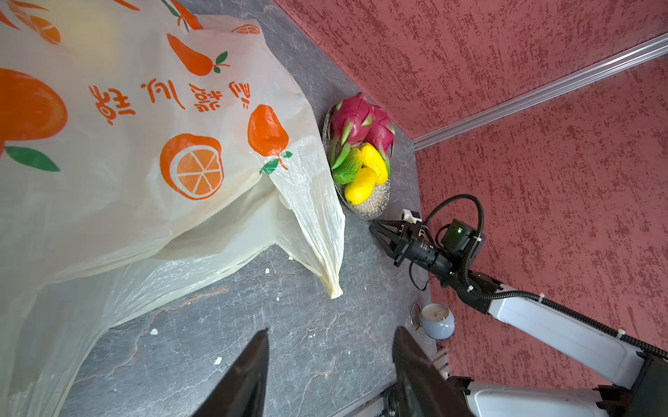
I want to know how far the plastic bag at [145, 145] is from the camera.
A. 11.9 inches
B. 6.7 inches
B
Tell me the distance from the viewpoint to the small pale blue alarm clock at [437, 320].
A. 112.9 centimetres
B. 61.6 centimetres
B
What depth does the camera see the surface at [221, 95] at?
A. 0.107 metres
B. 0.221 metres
B
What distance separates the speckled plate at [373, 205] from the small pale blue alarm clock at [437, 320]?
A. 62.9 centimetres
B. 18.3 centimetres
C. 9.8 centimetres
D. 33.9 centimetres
D
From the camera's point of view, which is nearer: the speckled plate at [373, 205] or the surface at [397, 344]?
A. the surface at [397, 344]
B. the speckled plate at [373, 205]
A
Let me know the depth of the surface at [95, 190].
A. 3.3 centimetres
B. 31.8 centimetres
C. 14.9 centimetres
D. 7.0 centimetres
C
